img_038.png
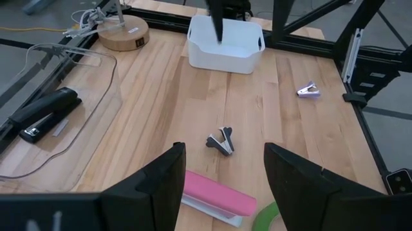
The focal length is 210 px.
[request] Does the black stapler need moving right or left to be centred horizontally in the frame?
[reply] right
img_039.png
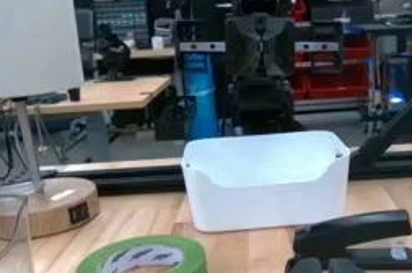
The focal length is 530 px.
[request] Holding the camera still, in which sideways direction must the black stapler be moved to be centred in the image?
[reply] left
